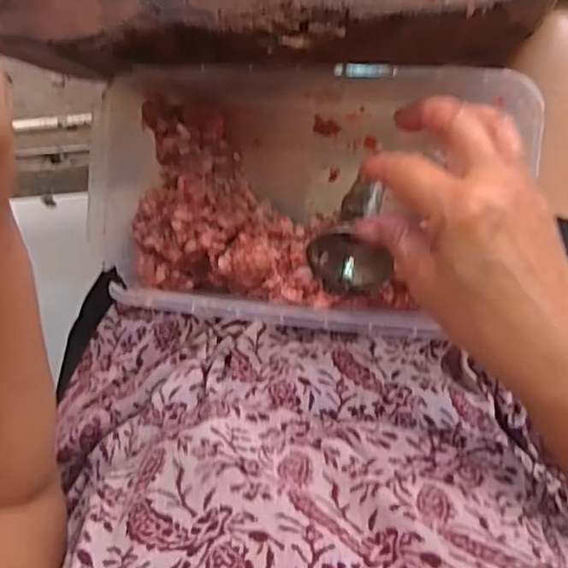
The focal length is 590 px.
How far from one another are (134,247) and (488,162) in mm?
229

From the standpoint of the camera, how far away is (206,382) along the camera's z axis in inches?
14.32

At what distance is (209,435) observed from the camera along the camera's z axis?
11.47 inches

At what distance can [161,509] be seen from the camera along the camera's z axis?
0.870 feet

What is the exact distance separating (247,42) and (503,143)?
14.0 centimetres

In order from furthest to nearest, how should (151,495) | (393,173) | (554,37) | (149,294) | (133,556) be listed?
1. (554,37)
2. (149,294)
3. (393,173)
4. (151,495)
5. (133,556)

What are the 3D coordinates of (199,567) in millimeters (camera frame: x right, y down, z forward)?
(-34, 114, 235)

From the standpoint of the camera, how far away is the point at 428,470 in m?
0.306

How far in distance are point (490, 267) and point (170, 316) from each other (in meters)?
0.224

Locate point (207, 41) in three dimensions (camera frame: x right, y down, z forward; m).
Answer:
(-0.040, -0.127, 0.307)

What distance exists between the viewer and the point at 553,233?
29.2 centimetres

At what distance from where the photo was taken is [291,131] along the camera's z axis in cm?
41.3

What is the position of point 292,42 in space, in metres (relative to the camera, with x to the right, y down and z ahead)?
(0.005, -0.124, 0.300)

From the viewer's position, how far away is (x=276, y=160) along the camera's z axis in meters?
0.422

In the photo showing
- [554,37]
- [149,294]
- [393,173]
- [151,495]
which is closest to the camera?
[151,495]

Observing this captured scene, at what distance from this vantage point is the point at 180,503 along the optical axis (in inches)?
10.43

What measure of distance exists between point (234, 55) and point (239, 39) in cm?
2.0

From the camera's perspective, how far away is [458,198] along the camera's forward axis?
0.886ft

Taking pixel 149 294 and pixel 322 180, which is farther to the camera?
pixel 322 180

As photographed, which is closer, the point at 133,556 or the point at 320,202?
the point at 133,556

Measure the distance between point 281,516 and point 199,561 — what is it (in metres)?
0.038

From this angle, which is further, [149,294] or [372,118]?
[372,118]

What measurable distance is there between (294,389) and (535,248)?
15.8 cm
